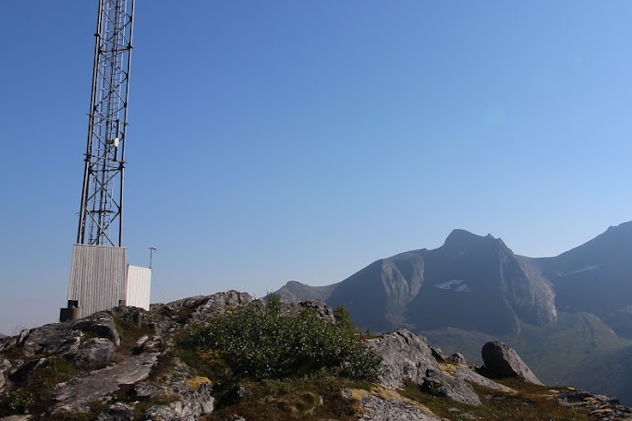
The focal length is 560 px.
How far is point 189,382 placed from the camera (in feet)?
96.4

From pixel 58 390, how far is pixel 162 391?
4472mm

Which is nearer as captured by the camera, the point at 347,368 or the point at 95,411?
the point at 95,411

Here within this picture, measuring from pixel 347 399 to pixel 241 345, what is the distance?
26.2 feet

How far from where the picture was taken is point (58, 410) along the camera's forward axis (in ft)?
81.5

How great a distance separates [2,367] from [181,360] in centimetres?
830

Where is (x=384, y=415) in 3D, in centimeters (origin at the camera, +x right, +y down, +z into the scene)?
(367, 1055, 2849)

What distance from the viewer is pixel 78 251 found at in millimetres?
42835

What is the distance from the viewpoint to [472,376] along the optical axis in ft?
166

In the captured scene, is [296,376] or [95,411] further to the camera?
[296,376]

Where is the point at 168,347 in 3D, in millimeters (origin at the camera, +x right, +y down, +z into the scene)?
(-8495, 8351, 35449)

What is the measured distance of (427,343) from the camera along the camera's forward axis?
5444 cm

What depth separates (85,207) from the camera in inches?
1807

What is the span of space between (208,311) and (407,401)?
18.0 metres

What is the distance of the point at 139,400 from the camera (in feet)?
85.8

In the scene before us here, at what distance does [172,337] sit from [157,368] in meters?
6.30

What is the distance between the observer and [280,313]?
44.1 meters

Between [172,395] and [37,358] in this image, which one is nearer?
[172,395]

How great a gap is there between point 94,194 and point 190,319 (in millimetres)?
13183

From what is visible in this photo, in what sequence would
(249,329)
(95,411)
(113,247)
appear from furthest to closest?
1. (113,247)
2. (249,329)
3. (95,411)

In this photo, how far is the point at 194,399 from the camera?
85.3ft

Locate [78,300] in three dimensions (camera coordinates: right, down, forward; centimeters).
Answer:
(-1600, 637, 4174)

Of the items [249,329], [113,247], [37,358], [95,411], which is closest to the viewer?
[95,411]
